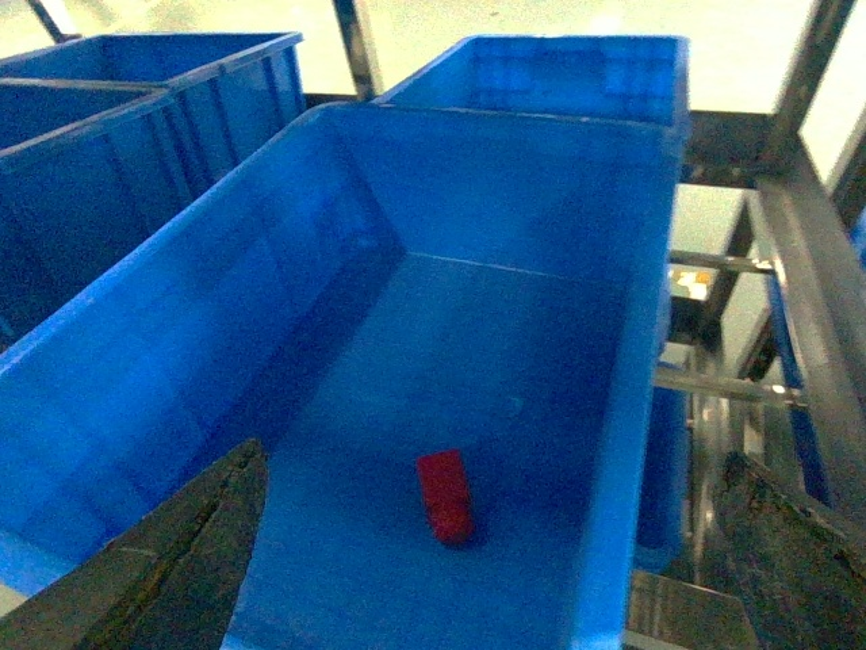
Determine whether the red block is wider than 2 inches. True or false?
false

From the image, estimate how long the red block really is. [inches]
2.4 inches

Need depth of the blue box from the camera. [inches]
15.1 inches

